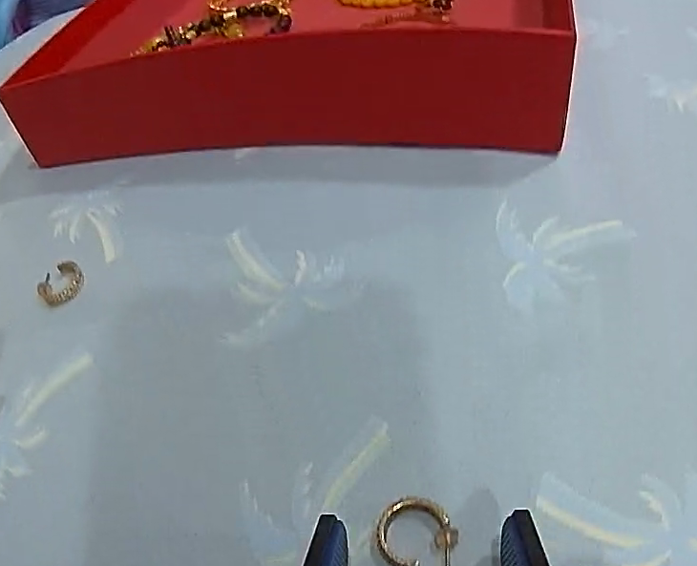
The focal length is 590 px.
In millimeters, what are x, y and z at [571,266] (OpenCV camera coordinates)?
(67, -6, 170)

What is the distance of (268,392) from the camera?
159 mm

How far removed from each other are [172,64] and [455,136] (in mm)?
108

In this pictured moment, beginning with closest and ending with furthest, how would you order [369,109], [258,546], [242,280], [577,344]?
[258,546] → [577,344] → [242,280] → [369,109]

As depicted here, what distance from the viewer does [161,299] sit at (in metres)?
0.189

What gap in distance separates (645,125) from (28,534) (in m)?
0.262

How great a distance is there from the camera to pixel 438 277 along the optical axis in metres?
0.175

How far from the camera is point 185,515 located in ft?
0.457

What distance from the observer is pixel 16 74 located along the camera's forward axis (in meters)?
0.237

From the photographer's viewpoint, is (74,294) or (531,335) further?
(74,294)

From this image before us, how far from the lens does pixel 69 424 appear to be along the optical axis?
0.164 meters

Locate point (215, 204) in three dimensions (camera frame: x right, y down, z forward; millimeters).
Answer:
(-49, -30, 214)

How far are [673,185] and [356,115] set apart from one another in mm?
117

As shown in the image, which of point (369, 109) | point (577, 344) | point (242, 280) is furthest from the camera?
point (369, 109)

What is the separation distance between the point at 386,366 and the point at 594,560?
74 millimetres

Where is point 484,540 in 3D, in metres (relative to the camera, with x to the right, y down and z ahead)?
(0.030, 0.058, 0.123)

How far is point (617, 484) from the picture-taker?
0.411 ft

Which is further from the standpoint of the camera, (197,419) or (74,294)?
(74,294)

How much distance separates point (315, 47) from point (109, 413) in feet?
0.439

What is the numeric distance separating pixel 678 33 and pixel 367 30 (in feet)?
0.651

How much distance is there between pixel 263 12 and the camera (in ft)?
1.049

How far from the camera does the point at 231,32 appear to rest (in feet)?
1.006
